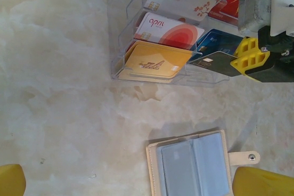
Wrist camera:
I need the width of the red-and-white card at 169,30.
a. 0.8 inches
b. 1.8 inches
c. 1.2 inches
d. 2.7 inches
c
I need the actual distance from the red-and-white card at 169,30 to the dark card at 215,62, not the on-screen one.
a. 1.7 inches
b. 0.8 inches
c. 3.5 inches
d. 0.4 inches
c
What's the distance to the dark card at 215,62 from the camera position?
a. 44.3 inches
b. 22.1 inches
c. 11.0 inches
c
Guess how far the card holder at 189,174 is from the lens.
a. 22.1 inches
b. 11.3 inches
b
